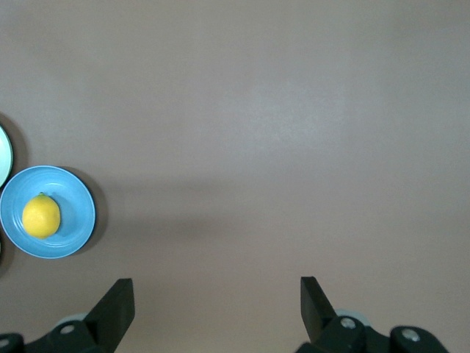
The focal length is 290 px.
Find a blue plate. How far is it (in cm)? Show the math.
Position in the image: (57, 183)
Endpoints: (47, 165), (47, 258)
Apparent size = 258 − 165 = 93 px
True size ≈ 19.8 cm
Depth = focal length × true size ÷ apparent size = 290 × 19.8 ÷ 93 = 61.7 cm
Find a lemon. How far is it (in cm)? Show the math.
Position in the image: (41, 212)
Endpoints: (27, 203), (55, 231)
Apparent size = √((55 − 27)² + (231 − 203)²) = 40 px
True size ≈ 7.6 cm
Depth = focal length × true size ÷ apparent size = 290 × 7.6 ÷ 40 = 55.1 cm
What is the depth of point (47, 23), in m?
0.572
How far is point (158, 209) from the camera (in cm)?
61.6
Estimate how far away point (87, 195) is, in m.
0.593
